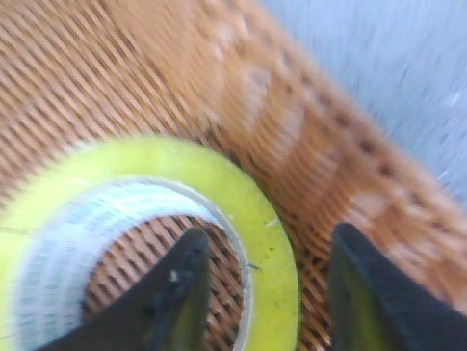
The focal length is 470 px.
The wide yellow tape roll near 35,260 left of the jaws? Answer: yes
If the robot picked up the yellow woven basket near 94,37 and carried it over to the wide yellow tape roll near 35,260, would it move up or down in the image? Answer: down
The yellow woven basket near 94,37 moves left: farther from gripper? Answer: yes
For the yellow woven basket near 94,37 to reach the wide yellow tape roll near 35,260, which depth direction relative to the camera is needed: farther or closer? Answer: closer
